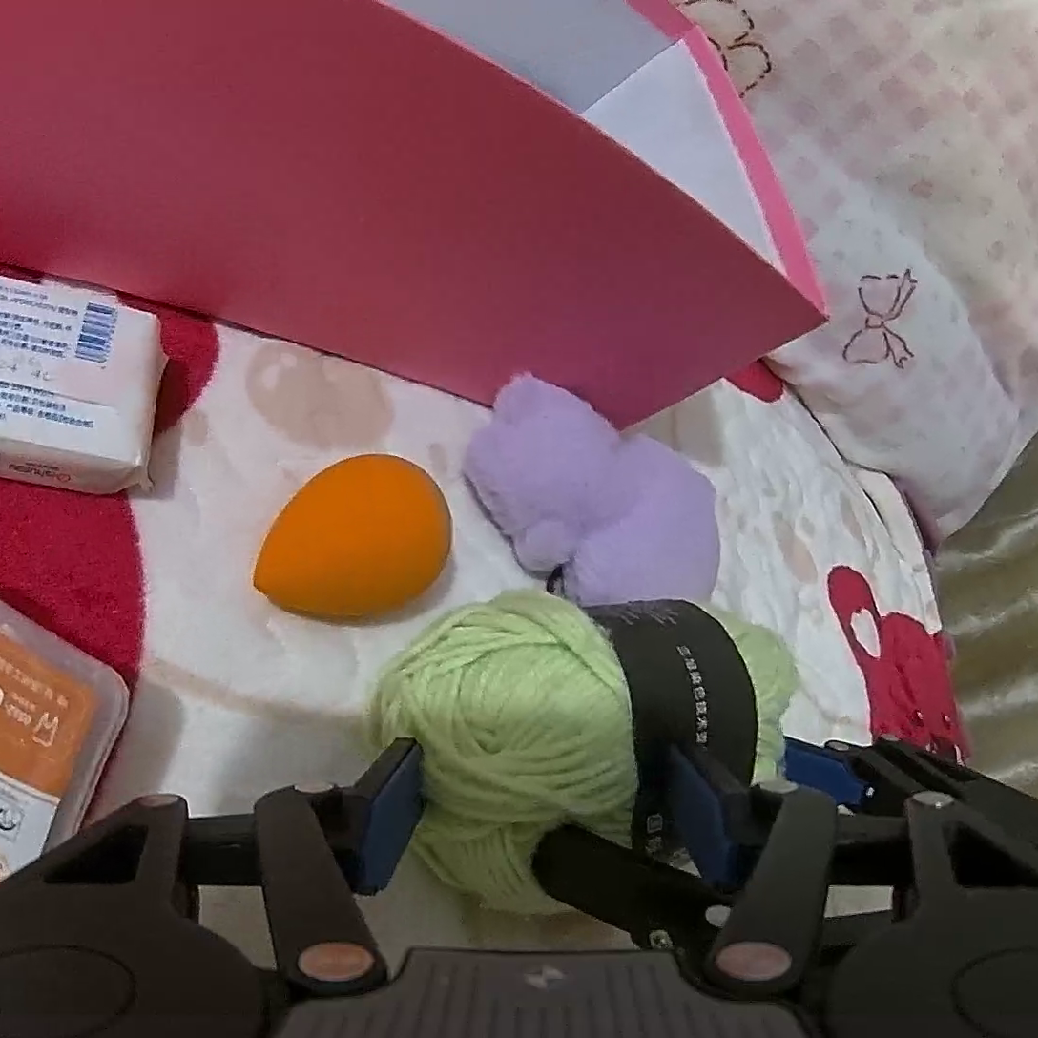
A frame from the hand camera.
- If you ran a tape measure from the lens to each object, which of the green yarn ball or the purple plush would give the larger reading?
= the purple plush
- Hit the orange sponge sideways toward the nearest side edge of the frame. Which way is that, left or right?
= left
- If the purple plush were nudged slightly to the left from the camera's view, would the purple plush and the orange sponge end up closer together or further apart?
= closer together
- Were both items moved onto the same ray from the camera without changing their distances, which would be the occluder, the purple plush or the green yarn ball?
= the green yarn ball
- Reading the image from its top edge downward, does the purple plush come after the green yarn ball?
= no
